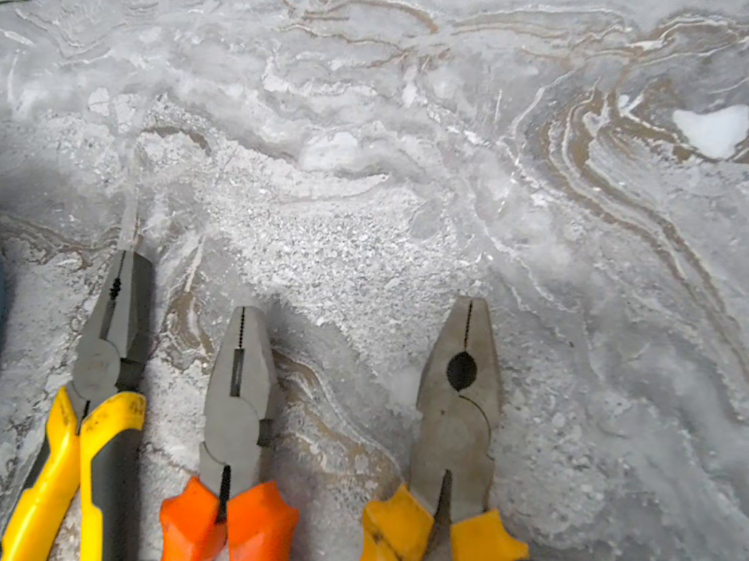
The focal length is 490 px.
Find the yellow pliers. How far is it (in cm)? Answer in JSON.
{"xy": [87, 457], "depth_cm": 17.0}
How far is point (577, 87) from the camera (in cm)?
17.7
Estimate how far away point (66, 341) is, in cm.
20.7
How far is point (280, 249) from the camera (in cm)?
19.1
